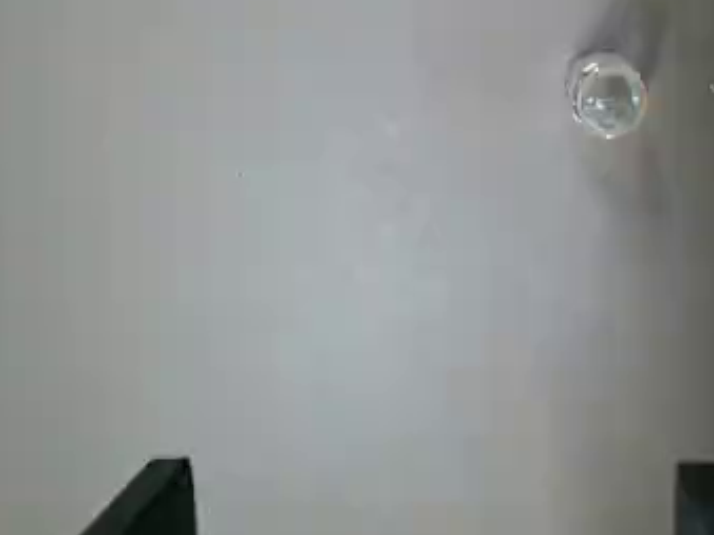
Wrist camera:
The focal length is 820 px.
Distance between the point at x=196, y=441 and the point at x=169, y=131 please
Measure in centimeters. It comes to 25.0 cm.
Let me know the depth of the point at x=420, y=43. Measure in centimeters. I'd say 57.8 cm.
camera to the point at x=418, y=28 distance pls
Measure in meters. It's about 0.575 m away.
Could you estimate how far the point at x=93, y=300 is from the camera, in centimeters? Maybe 68.2 cm.
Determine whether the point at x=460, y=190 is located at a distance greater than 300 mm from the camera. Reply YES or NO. YES
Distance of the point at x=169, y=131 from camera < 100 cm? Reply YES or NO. YES
